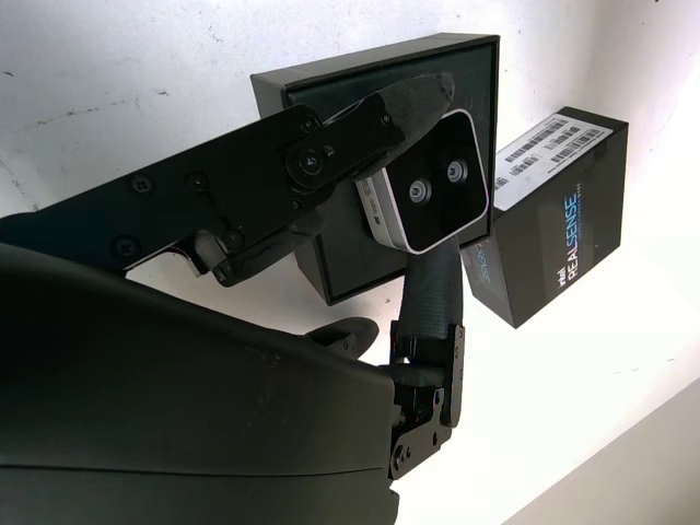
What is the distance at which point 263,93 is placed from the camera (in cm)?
15.1

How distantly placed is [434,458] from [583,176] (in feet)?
0.899

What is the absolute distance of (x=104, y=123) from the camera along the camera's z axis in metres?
0.145

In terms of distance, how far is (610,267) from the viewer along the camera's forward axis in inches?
14.42

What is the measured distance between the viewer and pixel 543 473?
55.2 centimetres

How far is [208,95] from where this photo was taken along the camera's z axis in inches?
6.12

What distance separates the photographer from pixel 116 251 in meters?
0.068

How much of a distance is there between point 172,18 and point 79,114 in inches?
1.74

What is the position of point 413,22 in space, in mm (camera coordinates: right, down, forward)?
(23, -101, 179)

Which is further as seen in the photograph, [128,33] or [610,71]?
[610,71]

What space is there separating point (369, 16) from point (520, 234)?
124mm

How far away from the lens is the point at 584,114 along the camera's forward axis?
0.234 meters

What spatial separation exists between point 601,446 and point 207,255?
715 mm

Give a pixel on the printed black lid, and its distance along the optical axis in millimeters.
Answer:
(552,213), 223 millimeters

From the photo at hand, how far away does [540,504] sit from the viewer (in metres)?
0.611

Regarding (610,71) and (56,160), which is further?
(610,71)

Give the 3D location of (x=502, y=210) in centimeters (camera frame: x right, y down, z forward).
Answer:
(6.9, -2.6, 20.7)

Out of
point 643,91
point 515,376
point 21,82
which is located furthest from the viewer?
point 515,376
